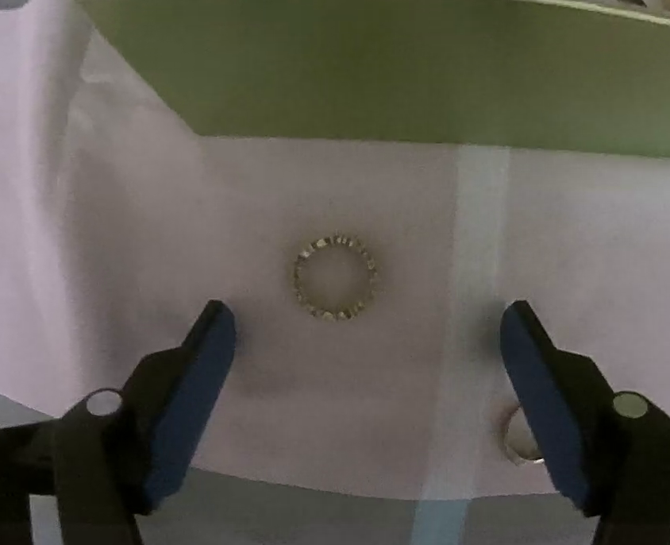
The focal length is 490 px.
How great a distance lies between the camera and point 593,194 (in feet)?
0.41

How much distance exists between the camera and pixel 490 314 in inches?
4.95

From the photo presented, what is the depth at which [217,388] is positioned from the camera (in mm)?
107

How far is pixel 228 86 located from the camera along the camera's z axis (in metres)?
0.09

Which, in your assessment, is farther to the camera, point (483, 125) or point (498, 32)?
point (483, 125)

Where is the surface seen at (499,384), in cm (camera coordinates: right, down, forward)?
(4.4, 3.2, 12.5)

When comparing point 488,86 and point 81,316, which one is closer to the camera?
point 488,86

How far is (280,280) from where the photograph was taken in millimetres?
127

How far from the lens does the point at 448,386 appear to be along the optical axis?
125 mm

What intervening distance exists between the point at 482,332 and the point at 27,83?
156 millimetres

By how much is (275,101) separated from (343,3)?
4.4cm

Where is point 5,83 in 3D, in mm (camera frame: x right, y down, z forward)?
(-116, -58, 132)

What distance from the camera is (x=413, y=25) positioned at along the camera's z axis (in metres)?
0.07

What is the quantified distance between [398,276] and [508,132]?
4.7cm

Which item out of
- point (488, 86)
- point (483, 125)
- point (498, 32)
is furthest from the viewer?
point (483, 125)

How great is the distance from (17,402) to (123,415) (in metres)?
0.08

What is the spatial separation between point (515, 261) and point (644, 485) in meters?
0.08

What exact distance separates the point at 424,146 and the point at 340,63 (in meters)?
0.05

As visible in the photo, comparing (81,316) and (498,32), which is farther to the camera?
(81,316)

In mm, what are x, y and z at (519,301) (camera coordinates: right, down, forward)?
(45, 8, 114)

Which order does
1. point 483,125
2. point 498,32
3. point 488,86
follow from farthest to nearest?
point 483,125 → point 488,86 → point 498,32

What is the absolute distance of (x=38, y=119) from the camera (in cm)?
12.4

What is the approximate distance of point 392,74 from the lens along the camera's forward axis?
85 mm
